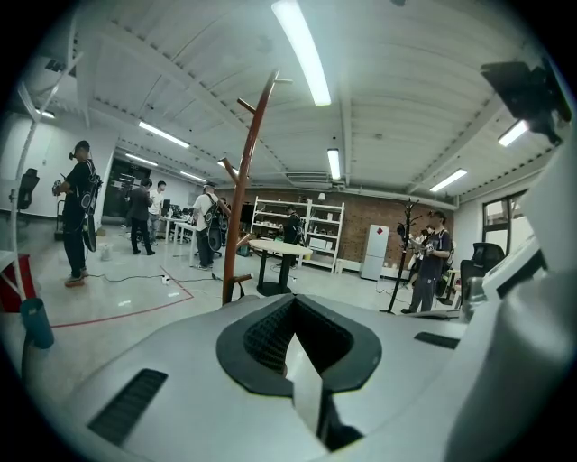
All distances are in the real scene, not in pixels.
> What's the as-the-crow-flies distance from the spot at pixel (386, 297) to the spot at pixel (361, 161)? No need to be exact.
2.9m or so.
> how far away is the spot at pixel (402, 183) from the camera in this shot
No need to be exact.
3.1m, roughly.
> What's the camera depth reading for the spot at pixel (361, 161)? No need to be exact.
2.7m or so.
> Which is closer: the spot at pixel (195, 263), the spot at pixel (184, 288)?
The spot at pixel (184, 288) is in front.
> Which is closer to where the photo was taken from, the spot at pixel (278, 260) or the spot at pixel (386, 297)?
The spot at pixel (386, 297) is closer to the camera.
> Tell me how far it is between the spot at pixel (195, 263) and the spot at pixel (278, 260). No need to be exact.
About 2.2m, straight-line.
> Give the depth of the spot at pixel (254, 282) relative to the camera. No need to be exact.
It's about 2.1m away.
